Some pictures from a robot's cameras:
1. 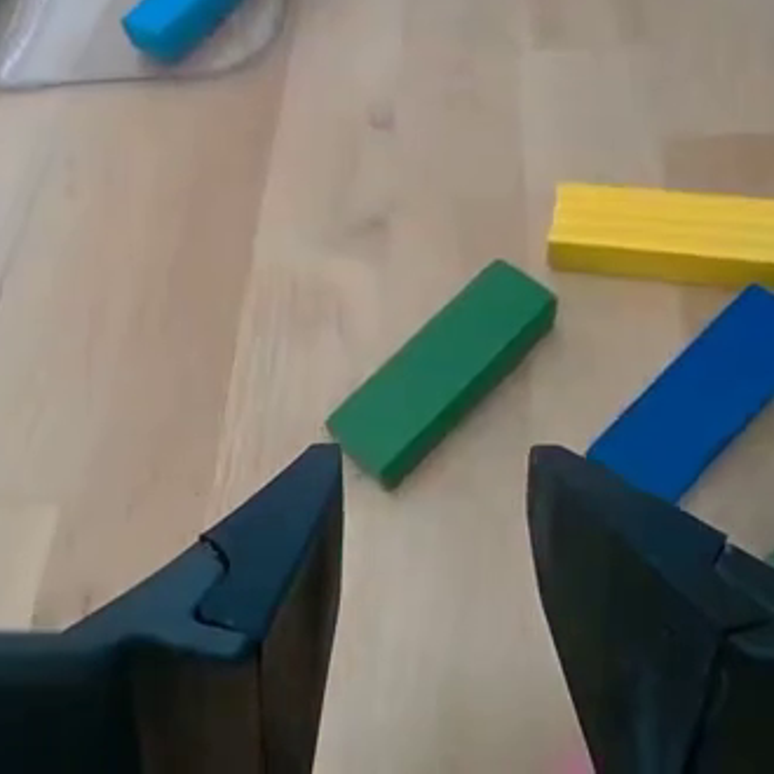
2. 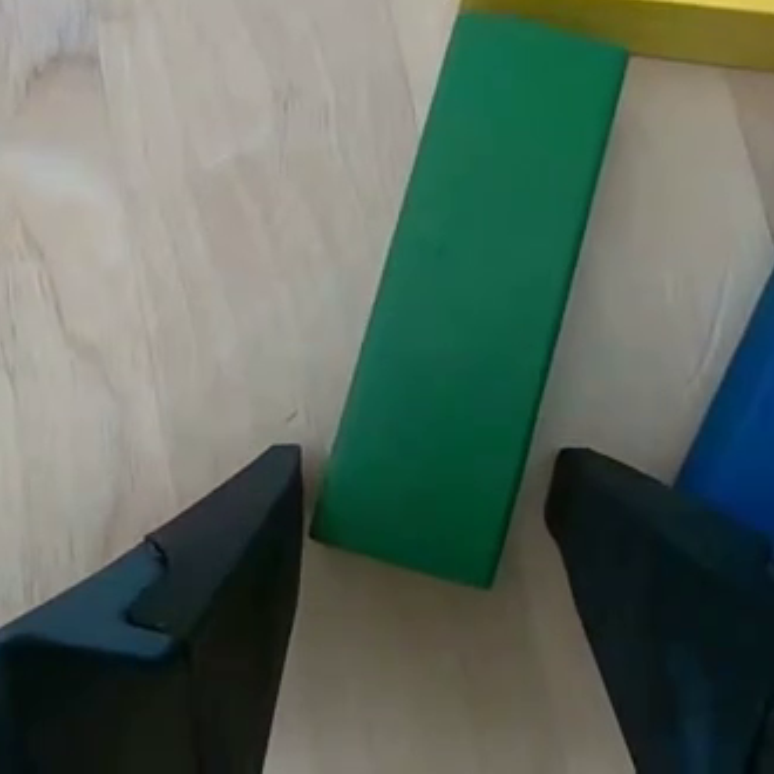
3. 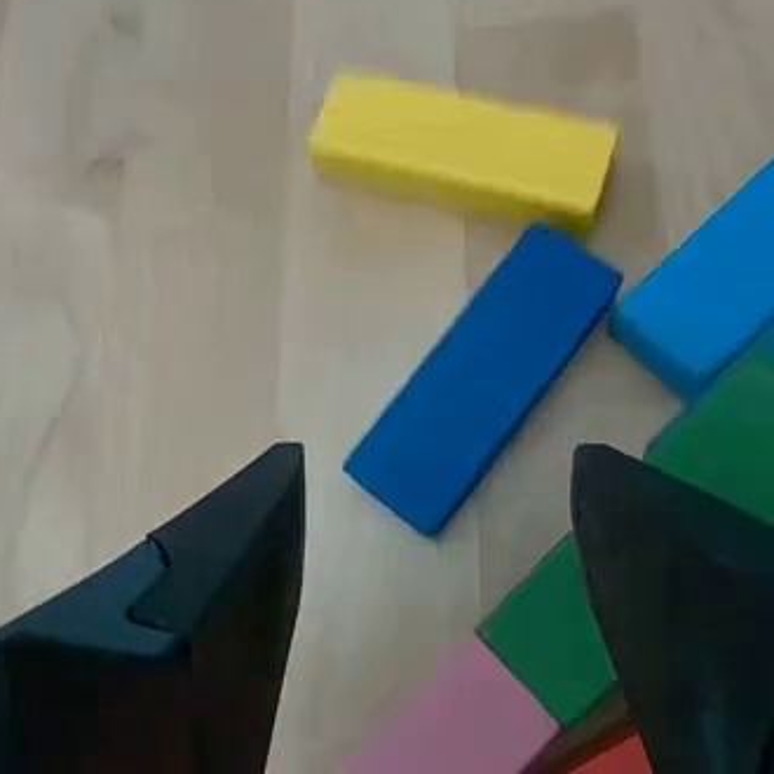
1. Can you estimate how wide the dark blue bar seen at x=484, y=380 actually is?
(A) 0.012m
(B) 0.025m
B
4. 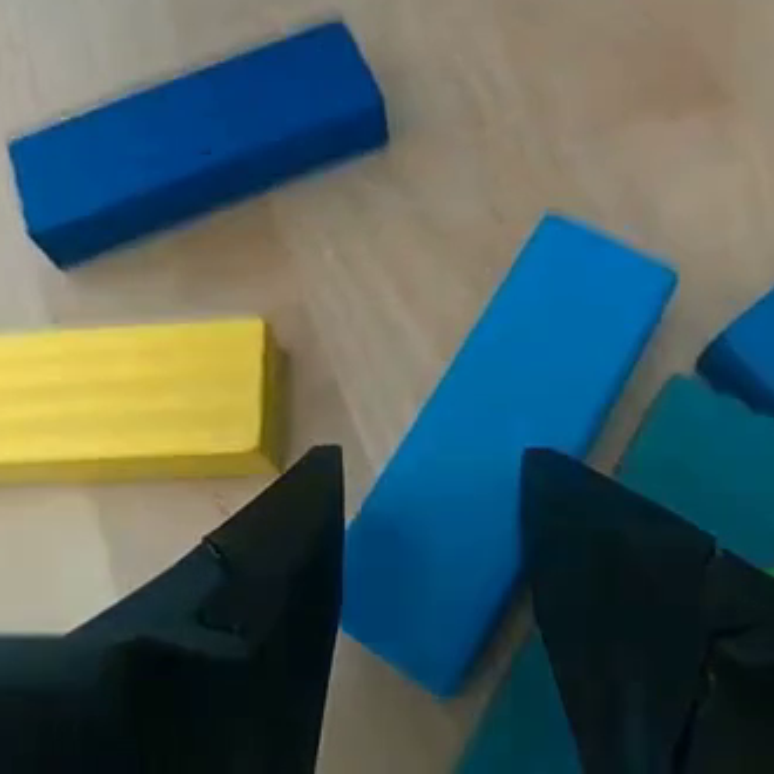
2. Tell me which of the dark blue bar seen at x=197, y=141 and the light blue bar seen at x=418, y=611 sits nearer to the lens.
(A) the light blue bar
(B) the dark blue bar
A
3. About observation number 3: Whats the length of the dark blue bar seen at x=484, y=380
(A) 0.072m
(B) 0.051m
A
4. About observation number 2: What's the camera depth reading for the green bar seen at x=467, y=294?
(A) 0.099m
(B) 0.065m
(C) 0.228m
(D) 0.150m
A
